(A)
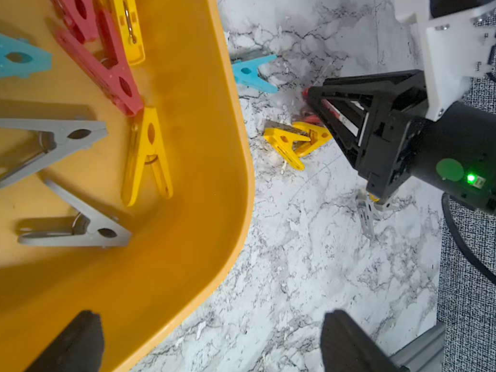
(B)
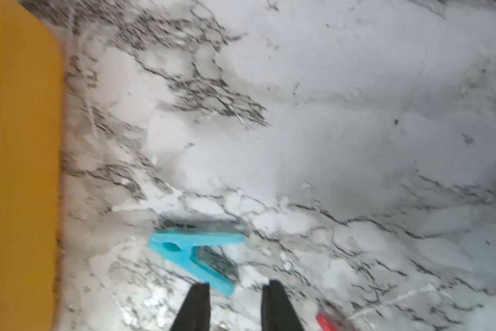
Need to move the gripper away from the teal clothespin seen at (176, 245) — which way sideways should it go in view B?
right
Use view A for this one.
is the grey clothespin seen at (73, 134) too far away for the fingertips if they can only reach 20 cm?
no
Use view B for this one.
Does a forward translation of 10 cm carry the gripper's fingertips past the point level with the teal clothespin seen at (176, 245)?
yes
